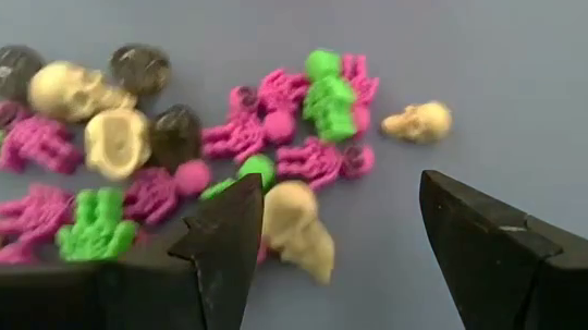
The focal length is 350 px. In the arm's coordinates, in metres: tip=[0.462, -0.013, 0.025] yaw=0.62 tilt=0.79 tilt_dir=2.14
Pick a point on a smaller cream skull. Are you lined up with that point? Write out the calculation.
Smaller cream skull: at (418, 120)
Spot straight below the gripper: (332, 208)
Offset right in the picture ≈ 0.032 m
Offset up in the picture ≈ 0.031 m
Picture right, in the arm's axes = (cos(yaw), sin(yaw)) = (cos(0.62), sin(0.62)) = (0.814, 0.581)
Picture up, in the arm's axes = (-sin(yaw), cos(yaw)) = (-0.581, 0.814)
Move = offset right · picture right + offset up · picture up = 0.032 · (0.814, 0.581) + 0.031 · (-0.581, 0.814) = (0.008, 0.044) m
Goal = tip + move = (0.462, -0.013) + (0.008, 0.044) = (0.470, 0.031) m
Distance to move = √(0.008² + 0.044²) = 0.045 m
Lined up (within 0.02 m)? 0.045 ≥ 0.02, so no
